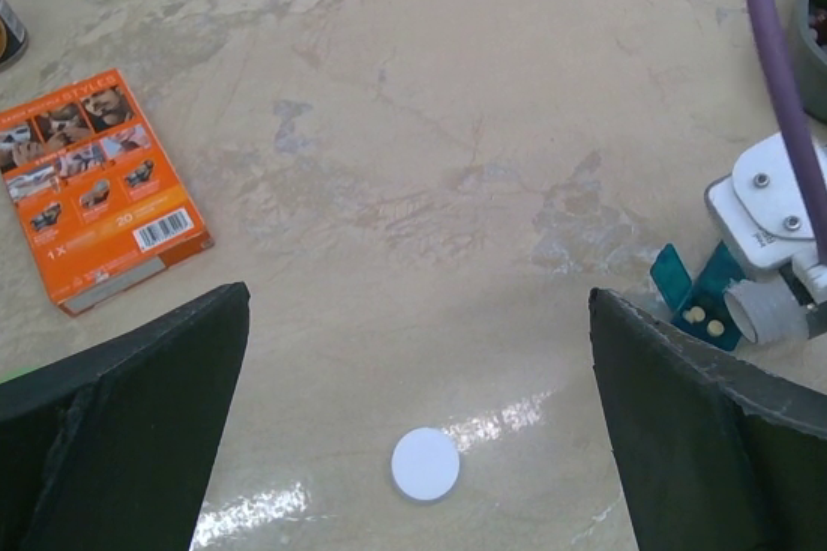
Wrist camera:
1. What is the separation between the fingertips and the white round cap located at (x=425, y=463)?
roughly 21.8 cm
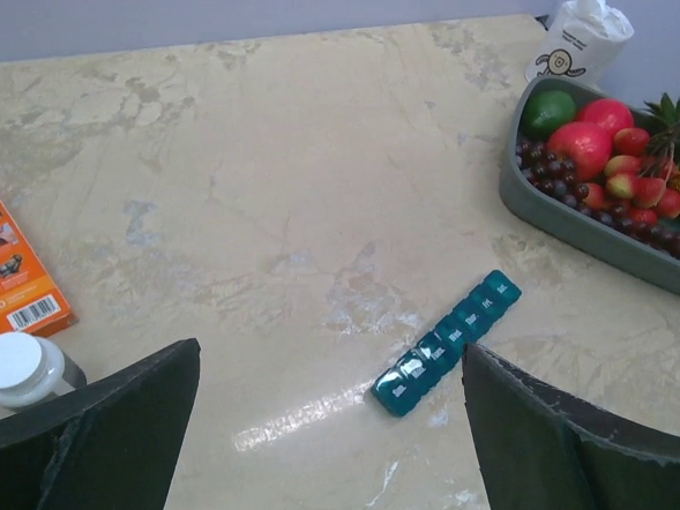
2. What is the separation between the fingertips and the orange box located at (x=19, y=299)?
roughly 35.0 cm
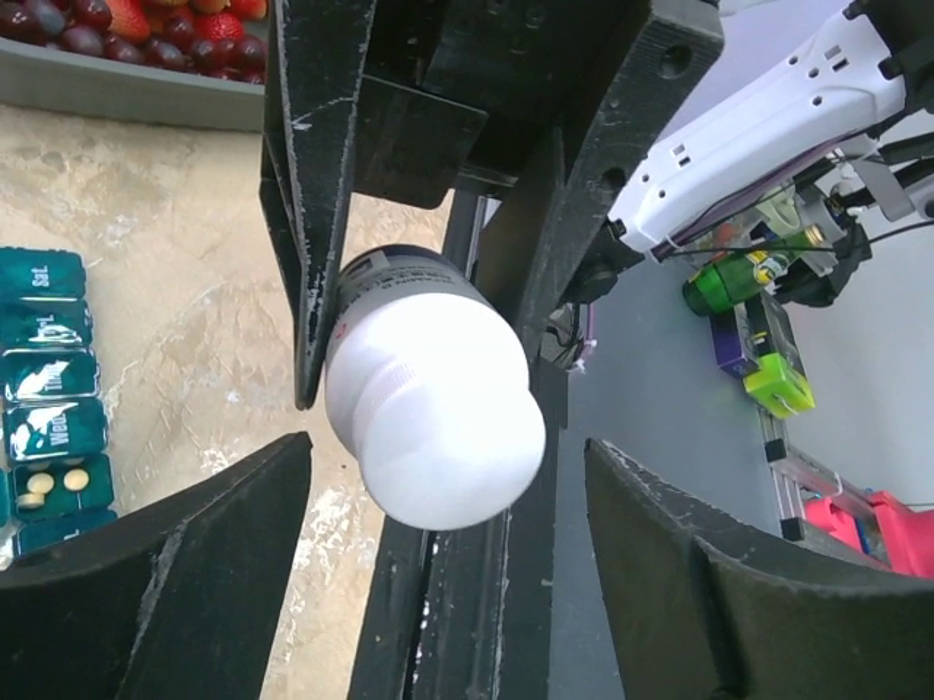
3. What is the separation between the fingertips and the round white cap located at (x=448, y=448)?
roughly 3.7 cm
